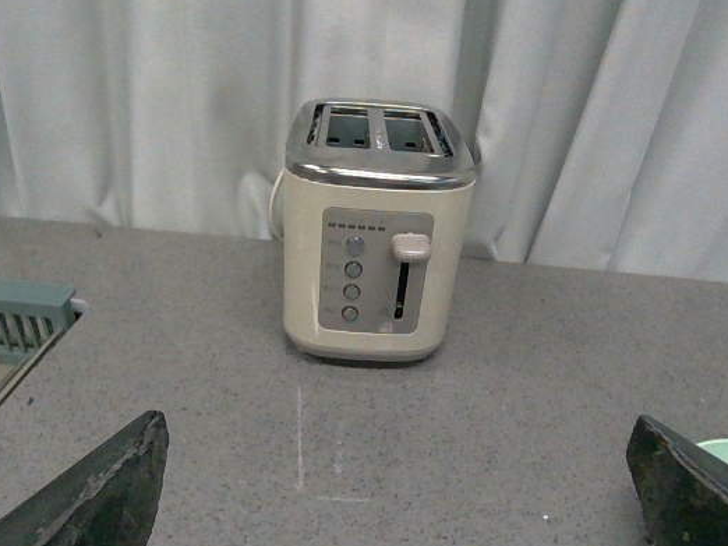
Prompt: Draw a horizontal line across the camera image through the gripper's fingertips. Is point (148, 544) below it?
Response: yes

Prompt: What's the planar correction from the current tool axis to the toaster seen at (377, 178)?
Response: right: 1.7 cm, down: 4.1 cm

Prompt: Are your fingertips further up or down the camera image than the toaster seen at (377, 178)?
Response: down

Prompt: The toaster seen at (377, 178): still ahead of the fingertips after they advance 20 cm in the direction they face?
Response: yes

